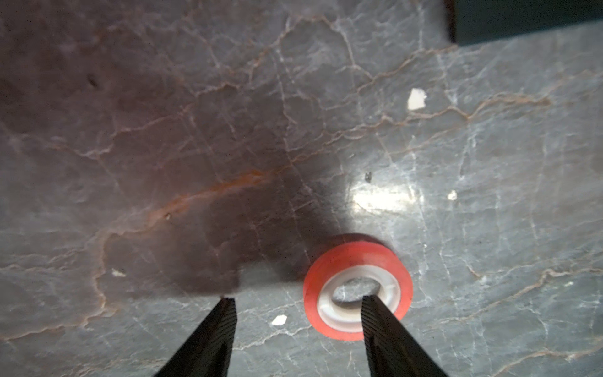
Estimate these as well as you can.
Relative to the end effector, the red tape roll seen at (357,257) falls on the right.
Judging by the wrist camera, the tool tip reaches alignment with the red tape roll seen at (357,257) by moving up.
